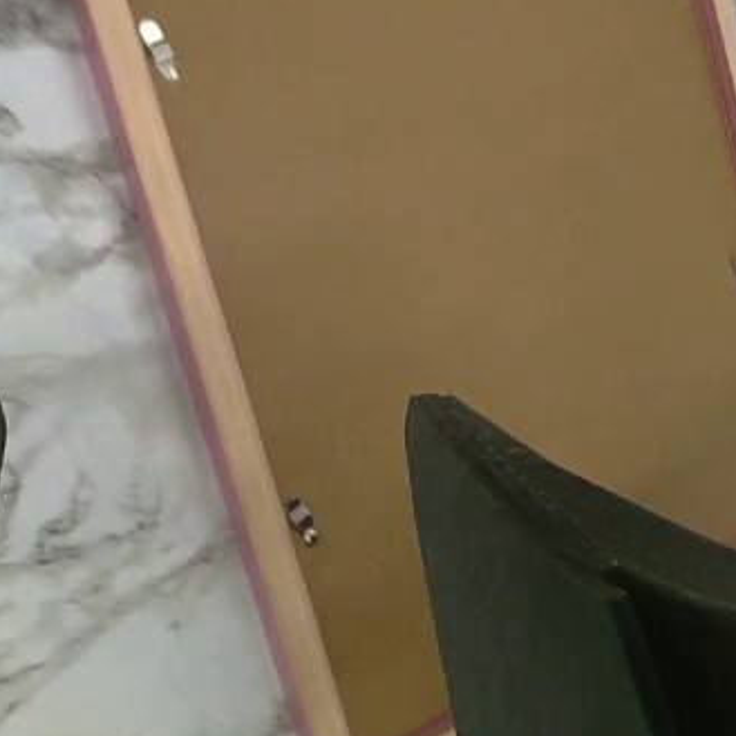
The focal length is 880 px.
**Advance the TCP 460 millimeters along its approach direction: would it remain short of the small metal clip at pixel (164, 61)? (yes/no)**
No

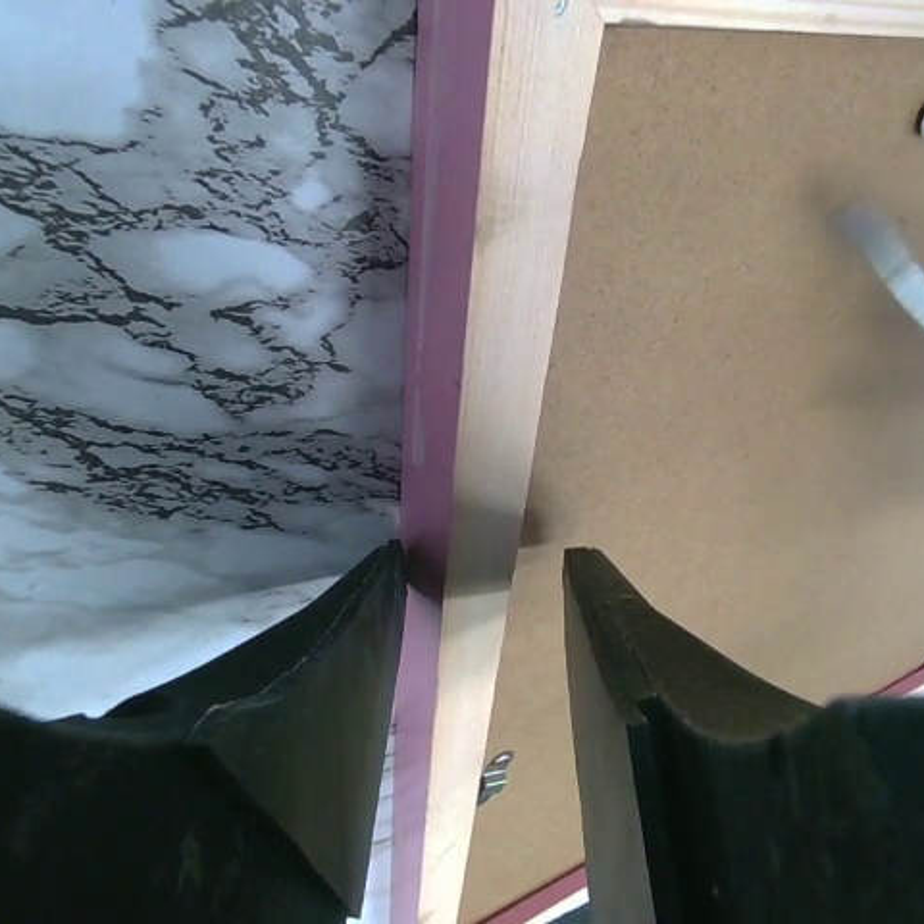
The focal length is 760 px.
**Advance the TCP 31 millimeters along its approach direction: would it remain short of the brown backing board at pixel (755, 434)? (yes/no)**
Yes

